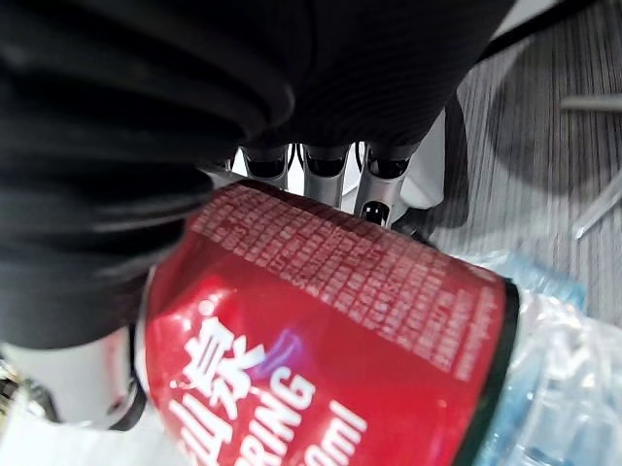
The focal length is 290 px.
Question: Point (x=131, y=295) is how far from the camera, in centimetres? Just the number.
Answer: 6.4

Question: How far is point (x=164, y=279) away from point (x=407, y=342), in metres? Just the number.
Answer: 0.062

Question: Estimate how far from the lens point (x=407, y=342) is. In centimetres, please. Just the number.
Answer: 6.9

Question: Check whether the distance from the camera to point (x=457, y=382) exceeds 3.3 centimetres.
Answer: yep

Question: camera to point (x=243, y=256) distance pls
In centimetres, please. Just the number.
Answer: 7.7

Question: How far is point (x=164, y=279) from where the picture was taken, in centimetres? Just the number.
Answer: 7.6

